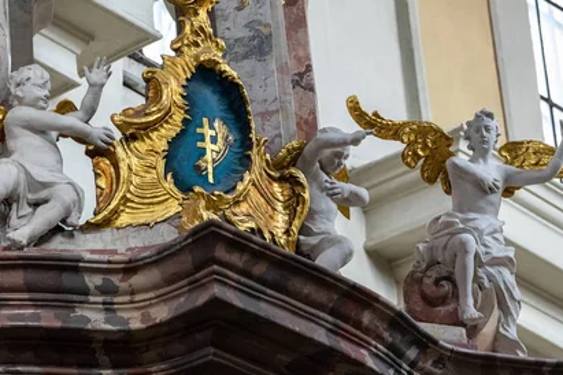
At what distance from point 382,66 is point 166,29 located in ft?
4.95

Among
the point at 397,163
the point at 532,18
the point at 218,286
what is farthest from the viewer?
the point at 532,18

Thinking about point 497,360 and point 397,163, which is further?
point 397,163

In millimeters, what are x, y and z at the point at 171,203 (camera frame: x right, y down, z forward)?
(-433, 62, 10228)

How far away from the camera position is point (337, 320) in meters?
9.67

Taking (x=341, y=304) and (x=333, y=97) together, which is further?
(x=333, y=97)

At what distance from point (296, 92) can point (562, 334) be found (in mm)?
5111

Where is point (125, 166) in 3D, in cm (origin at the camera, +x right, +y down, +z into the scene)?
(-62, -8, 1031)

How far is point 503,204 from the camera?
15.8 m

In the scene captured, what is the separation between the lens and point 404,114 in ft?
53.6

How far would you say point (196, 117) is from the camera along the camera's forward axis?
1056cm

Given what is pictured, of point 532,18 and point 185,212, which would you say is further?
point 532,18

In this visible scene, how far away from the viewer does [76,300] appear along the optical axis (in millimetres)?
9387

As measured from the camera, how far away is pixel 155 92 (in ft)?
34.6

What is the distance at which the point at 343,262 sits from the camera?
34.7ft

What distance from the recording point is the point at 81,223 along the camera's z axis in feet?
33.8

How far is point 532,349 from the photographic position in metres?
15.8

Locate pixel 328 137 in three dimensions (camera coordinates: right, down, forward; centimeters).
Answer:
(19, -21, 1068)

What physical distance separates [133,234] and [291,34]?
6.44 feet

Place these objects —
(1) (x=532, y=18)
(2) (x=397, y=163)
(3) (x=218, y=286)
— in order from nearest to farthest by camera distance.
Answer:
(3) (x=218, y=286) < (2) (x=397, y=163) < (1) (x=532, y=18)

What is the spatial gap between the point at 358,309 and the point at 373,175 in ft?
18.8

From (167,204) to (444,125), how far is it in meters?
6.60

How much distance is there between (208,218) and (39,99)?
3.08 ft
